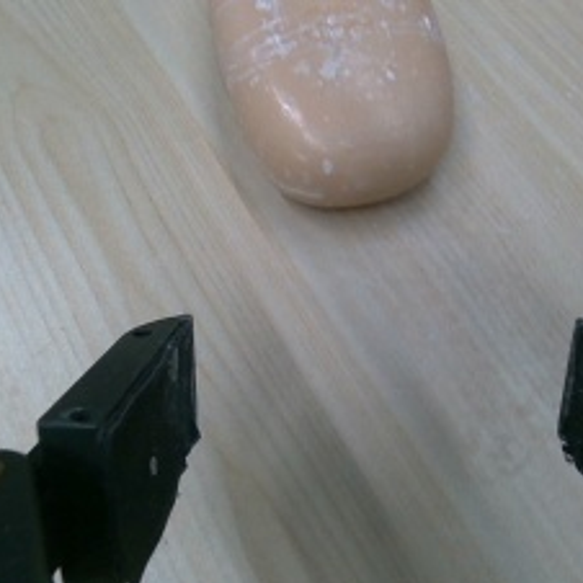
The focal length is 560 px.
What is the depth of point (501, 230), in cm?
15.0
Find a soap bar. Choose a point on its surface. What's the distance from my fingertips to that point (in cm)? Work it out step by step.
Where the fingertips would meet: at (368, 341), depth: about 11.2 cm
Soap bar: at (334, 65), depth: about 13.1 cm
Ahead = object depth - fingertip depth = 13.1 - 11.2 = 1.9 cm
Right of the fingertips: about -0.7 cm
Down from the fingertips: about -6.3 cm
Total distance = sqrt(ahead^2 + right^2 + down^2) = sqrt(1.9^2 + (-0.7)^2 + (-6.3)^2) = 6.6 cm
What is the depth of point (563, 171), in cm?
15.4
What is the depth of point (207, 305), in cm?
14.3
